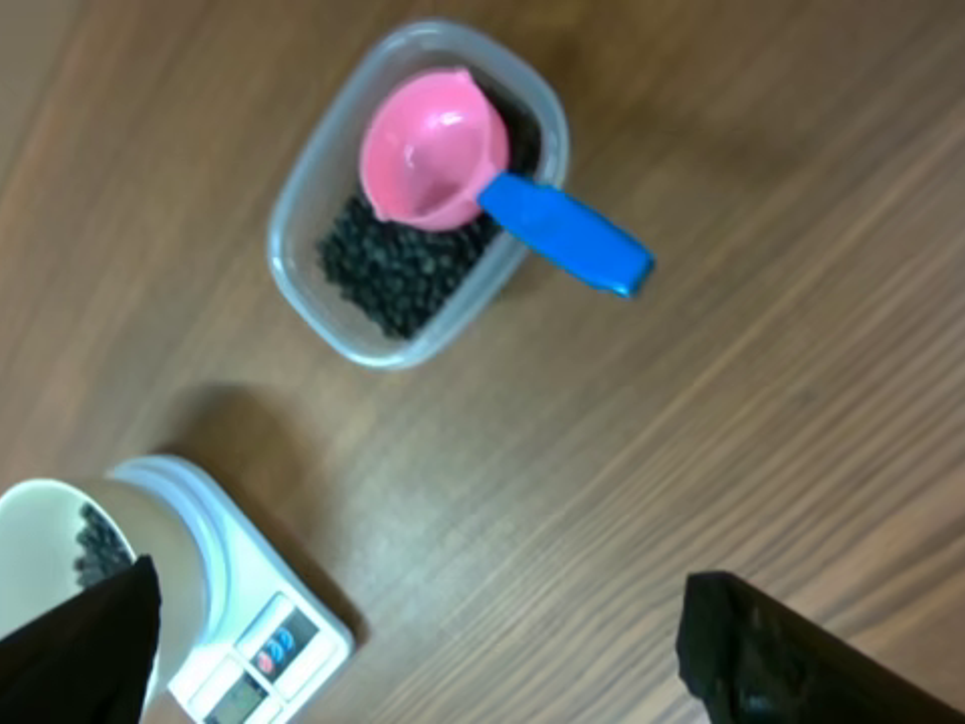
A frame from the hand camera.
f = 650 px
Query: side-to-side offset of the scale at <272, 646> from fingertips
Result: Estimate: 0.11 m left.
Query: State the distance between the gripper fingertips and the pink plastic scoop at <433, 149>.
Result: Approximately 0.27 m.
Query: Where does the scale lie vertically with respect to the gripper's line of approach, according to the wrist camera?
Result: I'd say 0.29 m down.
Query: How far should the end effector advance along its axis to be level with the scale?
Result: Around 0.25 m forward.
